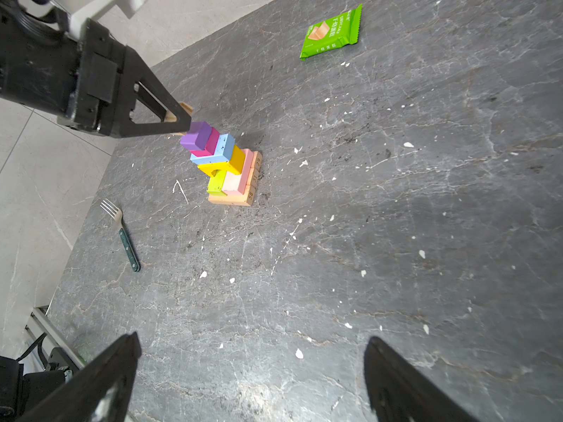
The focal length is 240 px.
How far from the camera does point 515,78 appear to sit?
0.787 feet

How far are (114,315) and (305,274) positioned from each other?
359 millimetres

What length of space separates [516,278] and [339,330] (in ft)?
0.437

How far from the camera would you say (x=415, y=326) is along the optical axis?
0.208 metres

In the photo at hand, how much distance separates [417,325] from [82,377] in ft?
0.738

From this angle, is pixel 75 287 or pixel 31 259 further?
pixel 31 259

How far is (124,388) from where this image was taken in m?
0.075

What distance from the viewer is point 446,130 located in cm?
24.9

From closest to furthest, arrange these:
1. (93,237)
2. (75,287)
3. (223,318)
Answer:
(223,318)
(75,287)
(93,237)

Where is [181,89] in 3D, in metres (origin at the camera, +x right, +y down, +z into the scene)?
(-0.242, -0.274, 0.539)

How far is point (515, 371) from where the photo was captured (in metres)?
0.179

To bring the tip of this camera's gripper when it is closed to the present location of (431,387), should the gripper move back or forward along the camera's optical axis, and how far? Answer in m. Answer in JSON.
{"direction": "back", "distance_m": 0.021}

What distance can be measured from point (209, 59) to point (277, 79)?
237 mm

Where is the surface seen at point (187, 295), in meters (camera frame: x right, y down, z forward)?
(-0.136, 0.113, 0.322)

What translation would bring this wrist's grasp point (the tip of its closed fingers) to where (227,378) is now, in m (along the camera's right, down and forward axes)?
(-0.048, 0.126, 0.164)

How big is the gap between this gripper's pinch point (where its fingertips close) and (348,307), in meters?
0.162

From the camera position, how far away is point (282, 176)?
0.318 meters

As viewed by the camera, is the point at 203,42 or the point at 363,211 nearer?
the point at 363,211

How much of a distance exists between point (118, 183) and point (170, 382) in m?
0.451

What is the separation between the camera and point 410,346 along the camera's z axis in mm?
204

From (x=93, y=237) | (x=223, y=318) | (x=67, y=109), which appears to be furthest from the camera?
(x=93, y=237)

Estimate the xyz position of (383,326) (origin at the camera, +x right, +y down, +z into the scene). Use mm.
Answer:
(85, 93, 216)

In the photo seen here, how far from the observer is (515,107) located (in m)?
0.232

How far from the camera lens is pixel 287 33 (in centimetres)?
41.5

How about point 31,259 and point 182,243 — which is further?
point 31,259

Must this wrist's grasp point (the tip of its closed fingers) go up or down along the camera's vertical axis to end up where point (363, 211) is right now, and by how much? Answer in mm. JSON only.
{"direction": "up", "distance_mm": 50}

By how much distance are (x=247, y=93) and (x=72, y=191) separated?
58.3 centimetres
